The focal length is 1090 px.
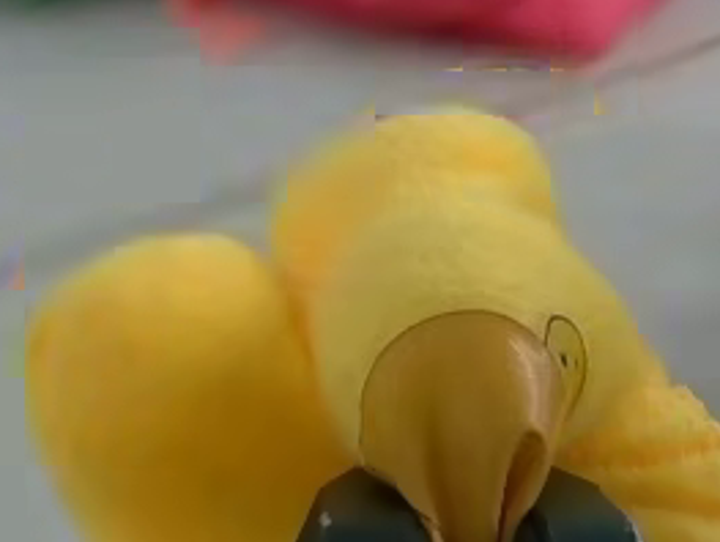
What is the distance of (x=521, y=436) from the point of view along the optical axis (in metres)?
0.078

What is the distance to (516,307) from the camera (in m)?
0.085

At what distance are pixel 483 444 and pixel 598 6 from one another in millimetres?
436

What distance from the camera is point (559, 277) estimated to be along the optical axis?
95 millimetres

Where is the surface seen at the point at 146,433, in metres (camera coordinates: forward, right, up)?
(0.106, -0.021, -0.016)

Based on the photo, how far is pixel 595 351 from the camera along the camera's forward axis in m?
0.096

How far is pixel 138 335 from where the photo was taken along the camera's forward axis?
108 millimetres

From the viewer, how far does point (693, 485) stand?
0.332 feet

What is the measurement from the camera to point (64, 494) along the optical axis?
0.116 meters

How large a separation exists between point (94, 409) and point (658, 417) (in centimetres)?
5.5

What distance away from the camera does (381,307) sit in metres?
0.086

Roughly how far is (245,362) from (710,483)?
0.047 m

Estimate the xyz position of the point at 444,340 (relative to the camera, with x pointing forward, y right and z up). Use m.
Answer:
(0.080, 0.006, -0.005)

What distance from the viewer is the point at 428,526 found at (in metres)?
0.075

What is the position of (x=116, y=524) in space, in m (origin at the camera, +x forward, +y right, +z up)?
(0.110, -0.025, -0.026)

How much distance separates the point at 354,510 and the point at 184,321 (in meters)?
0.038
